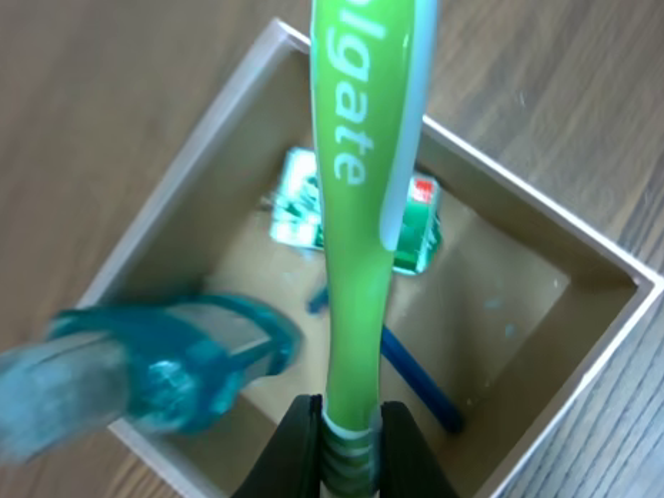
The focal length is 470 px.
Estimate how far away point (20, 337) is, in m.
0.329
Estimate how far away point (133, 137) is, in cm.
31.9
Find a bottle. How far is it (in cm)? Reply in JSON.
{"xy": [150, 364], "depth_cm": 16.4}
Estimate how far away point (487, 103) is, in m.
0.280
